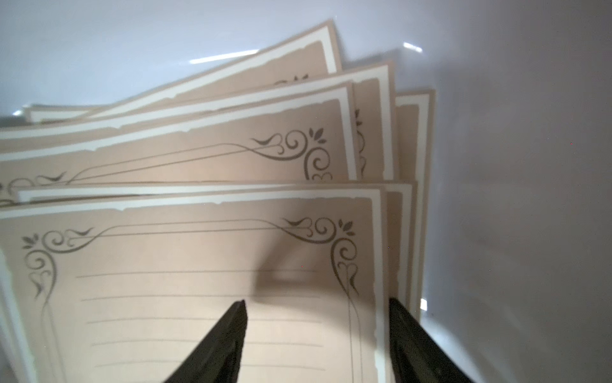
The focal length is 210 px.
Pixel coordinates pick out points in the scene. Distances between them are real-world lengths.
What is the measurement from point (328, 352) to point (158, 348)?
88mm

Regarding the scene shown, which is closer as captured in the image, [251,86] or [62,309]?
[251,86]

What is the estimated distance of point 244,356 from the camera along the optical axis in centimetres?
10.5

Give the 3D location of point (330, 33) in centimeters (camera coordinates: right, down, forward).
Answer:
(0.8, -5.5, 8.1)

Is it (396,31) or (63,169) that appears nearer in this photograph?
(396,31)

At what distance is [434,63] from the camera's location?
0.080m

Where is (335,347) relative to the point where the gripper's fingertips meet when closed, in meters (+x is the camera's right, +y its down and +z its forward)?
(0.011, 0.017, 0.003)

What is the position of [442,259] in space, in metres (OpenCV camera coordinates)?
(0.056, 0.028, 0.091)

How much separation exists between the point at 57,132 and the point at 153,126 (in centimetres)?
4.8

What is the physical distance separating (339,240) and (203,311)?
75 millimetres

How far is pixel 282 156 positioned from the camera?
3.57 inches

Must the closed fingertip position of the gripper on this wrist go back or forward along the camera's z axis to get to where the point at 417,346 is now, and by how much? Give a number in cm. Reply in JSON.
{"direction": "back", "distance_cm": 2.7}

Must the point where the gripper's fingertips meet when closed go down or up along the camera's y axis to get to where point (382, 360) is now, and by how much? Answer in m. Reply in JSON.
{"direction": "down", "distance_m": 0.021}

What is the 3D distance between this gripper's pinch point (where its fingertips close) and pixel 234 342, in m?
0.033

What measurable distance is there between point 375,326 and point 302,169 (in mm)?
71

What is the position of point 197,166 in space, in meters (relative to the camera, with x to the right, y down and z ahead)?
(-0.050, -0.010, 0.095)

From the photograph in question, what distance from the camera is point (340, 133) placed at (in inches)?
3.41

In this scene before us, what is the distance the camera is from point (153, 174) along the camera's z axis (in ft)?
0.321

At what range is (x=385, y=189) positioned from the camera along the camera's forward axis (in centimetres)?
8.7

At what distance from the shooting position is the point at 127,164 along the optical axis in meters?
0.098

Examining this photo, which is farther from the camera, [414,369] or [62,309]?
[62,309]

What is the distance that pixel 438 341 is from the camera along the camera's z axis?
0.097 metres

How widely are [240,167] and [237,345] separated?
0.222 feet

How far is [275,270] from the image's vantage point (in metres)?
0.097

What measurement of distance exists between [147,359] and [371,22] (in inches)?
7.10
